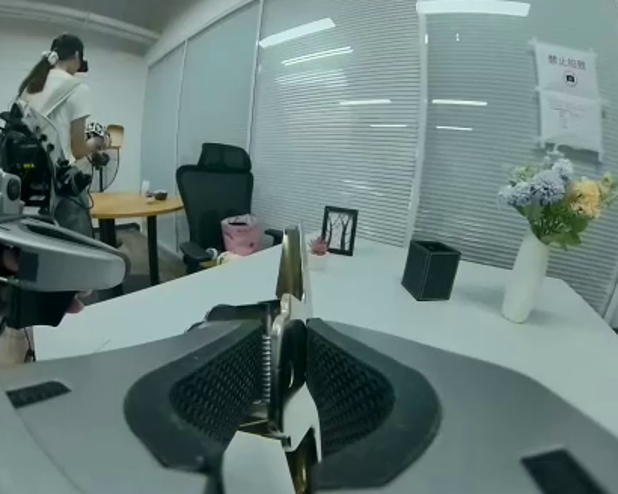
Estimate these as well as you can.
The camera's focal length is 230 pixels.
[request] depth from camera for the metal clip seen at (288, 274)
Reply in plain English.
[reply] It's 5.5 inches away.
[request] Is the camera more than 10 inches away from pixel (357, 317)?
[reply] yes
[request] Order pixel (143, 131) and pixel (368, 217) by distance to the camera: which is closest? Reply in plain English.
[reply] Pixel (368, 217) is the nearer one.
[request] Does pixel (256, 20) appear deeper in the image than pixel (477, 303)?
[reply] yes
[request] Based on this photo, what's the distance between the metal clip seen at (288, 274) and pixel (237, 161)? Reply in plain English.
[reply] Roughly 50.6 inches.
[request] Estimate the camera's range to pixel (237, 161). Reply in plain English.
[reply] It's 48.9 inches away.
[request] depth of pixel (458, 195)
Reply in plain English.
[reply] 35.8 inches from the camera.
